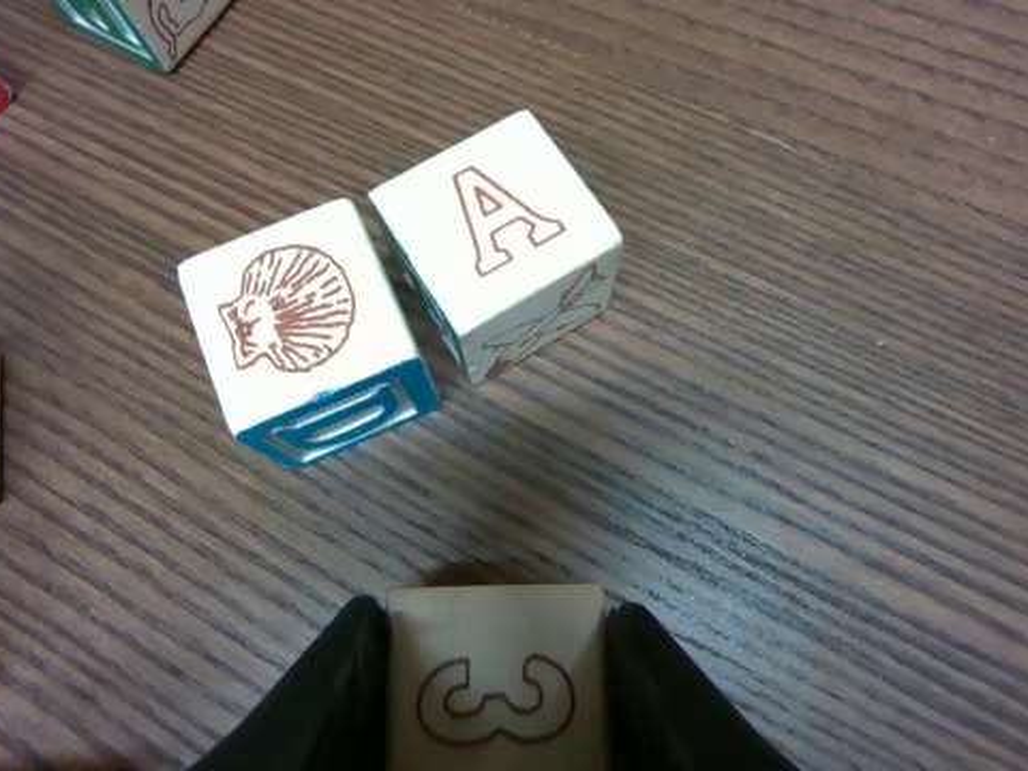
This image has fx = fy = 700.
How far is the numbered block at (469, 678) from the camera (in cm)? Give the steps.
True size: about 2.6 cm
Edges: (391, 680), (603, 677)
Size in the image = sqrt((603 - 391)^2 + (680 - 677)^2) = 212 px
Depth = focal length * true size / size in the image = 700 * 2.6 / 212 = 8.6 cm
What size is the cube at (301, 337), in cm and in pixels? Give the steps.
True size: about 3.9 cm
Edges: (256, 233), (349, 447)
Size in the image = sqrt((349 - 256)^2 + (447 - 233)^2) = 233 px
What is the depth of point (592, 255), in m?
0.109
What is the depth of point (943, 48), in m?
0.155
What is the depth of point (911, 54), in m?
0.155
